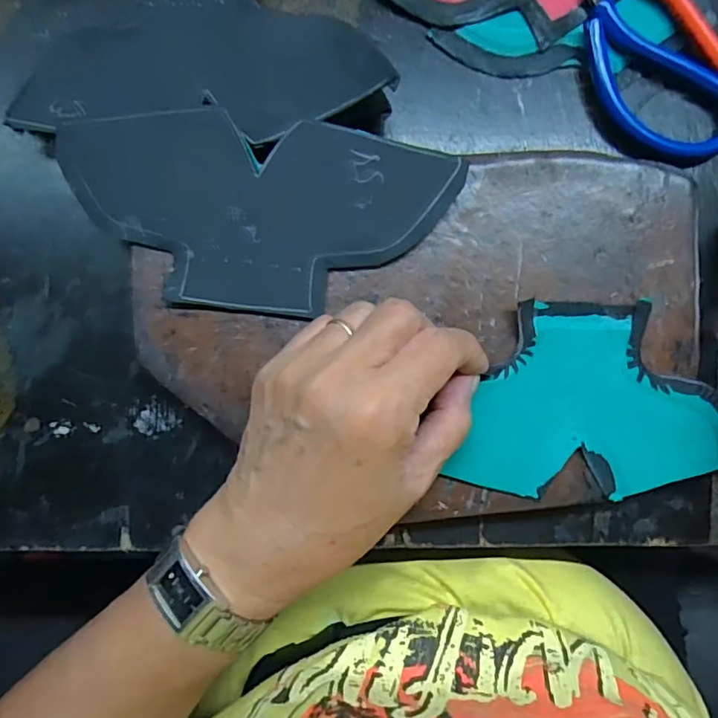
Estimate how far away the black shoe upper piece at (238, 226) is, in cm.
24.3
